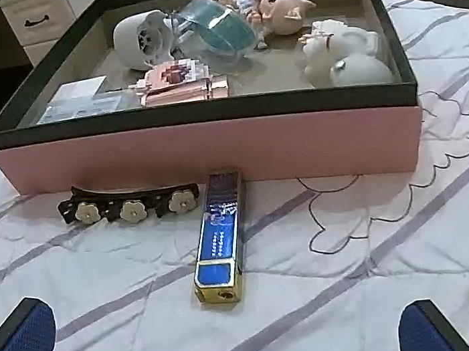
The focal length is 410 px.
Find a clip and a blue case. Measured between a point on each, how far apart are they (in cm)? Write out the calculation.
Clip: at (129, 204), depth: about 23.6 cm
Blue case: at (221, 244), depth: about 20.1 cm
Difference across the image: about 5.6 cm
Depth difference = 23.6 - 20.1 = 3.5 cm
Total distance = sqrt(difference across the image^2 + depth difference^2) = sqrt(5.6^2 + 3.5^2) = 6.6 cm
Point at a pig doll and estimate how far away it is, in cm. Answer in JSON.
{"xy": [279, 10], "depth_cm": 32.0}
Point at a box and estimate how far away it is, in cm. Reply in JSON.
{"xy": [206, 144], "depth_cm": 22.6}
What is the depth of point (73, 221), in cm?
25.2
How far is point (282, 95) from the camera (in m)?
0.199
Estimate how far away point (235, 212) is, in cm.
21.3
